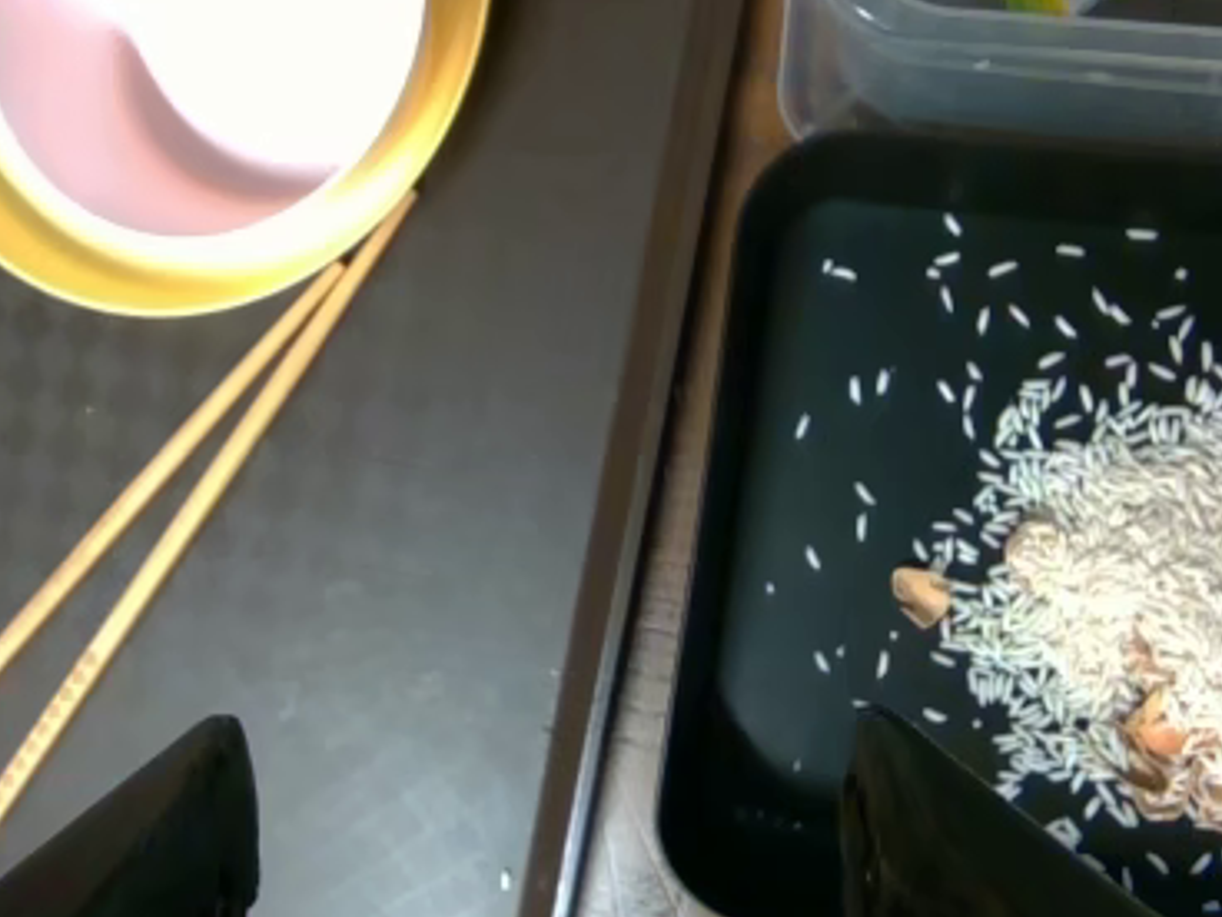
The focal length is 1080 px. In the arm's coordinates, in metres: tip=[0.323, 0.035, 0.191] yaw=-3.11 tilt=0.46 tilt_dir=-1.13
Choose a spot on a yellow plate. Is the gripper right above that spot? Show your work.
Yellow plate: pixel (97, 277)
Going straight down, the gripper lands at: (674, 533)
Error right in the picture ~ -0.162 m
Error up in the picture ~ 0.070 m
Picture right, in the arm's axes = (cos(yaw), sin(yaw)) = (cos(-3.11), sin(-3.11)) = (-1.000, -0.032)
Picture up, in the arm's axes = (-sin(yaw), cos(yaw)) = (0.032, -1.000)
Move = error right * picture right + error up * picture up = -0.162 * (-1.000, -0.032) + 0.070 * (0.032, -1.000) = (0.164, -0.065) m
New position = tip + move = (0.323, 0.035) + (0.164, -0.065) = (0.487, -0.030) m
Length of the move = sqrt(0.164**2 + (-0.065)**2) = 0.176 m
Lined up (within 0.02 m)? 0.176 >= 0.02, so no
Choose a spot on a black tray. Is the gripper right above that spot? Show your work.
Black tray: pixel (386, 616)
Going straight down, the gripper lands at: (674, 533)
Error right in the picture ~ -0.083 m
Error up in the picture ~ -0.026 m
Picture right, in the arm's axes = (cos(yaw), sin(yaw)) = (cos(-3.11), sin(-3.11)) = (-1.000, -0.032)
Picture up, in the arm's axes = (-sin(yaw), cos(yaw)) = (0.032, -1.000)
Move = error right * picture right + error up * picture up = -0.083 * (-1.000, -0.032) + (-0.026) * (0.032, -1.000) = (0.082, 0.029) m
New position = tip + move = (0.323, 0.035) + (0.082, 0.029) = (0.405, 0.064) m
Length of the move = sqrt(0.082**2 + 0.029**2) = 0.087 m
Lined up (within 0.02 m)? 0.087 >= 0.02, so no
